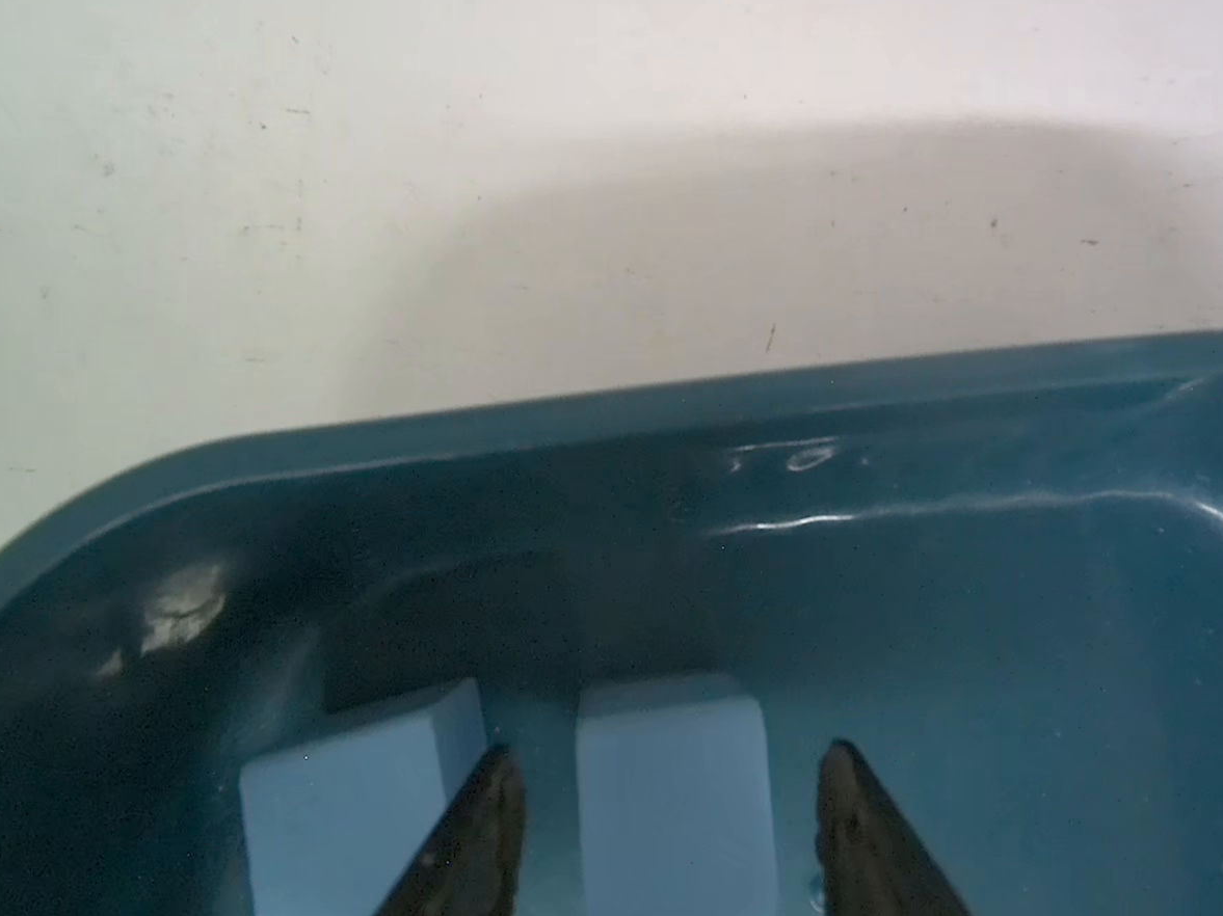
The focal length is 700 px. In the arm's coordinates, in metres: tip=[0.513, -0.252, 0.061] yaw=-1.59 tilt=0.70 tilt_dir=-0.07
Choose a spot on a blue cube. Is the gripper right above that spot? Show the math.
Blue cube: pixel (678, 830)
Going straight down, the gripper lands at: (671, 751)
Error right in the picture ~ 0.001 m
Error up in the picture ~ -0.010 m
Picture right, in the arm's axes = (cos(yaw), sin(yaw)) = (cos(-1.59), sin(-1.59)) = (-0.019, -1.000)
Picture up, in the arm's axes = (-sin(yaw), cos(yaw)) = (1.000, -0.019)
Move = error right * picture right + error up * picture up = 0.001 * (-0.019, -1.000) + (-0.010) * (1.000, -0.019) = (-0.010, -0.001) m
Goal = tip + move = (0.513, -0.252) + (-0.010, -0.001) = (0.503, -0.253) m
Length of the move = sqrt((-0.010)**2 + (-0.001)**2) = 0.010 m
Lined up (within 0.02 m)? 0.010 < 0.02, so yes
